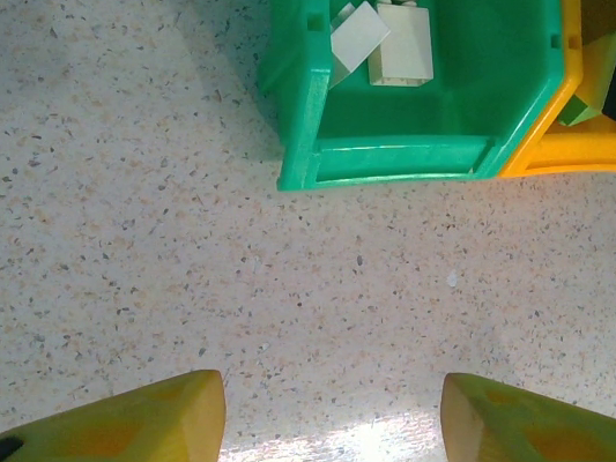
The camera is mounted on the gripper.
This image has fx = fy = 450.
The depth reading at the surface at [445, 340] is 0.269 metres.
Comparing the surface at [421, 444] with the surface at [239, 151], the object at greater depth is the surface at [421, 444].
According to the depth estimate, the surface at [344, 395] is 0.248 metres from the camera.
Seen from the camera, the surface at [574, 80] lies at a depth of 0.195 metres.
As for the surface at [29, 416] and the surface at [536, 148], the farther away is the surface at [536, 148].
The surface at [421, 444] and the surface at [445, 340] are 0.063 metres apart.
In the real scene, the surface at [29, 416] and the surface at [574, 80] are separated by 0.282 metres, point to point.
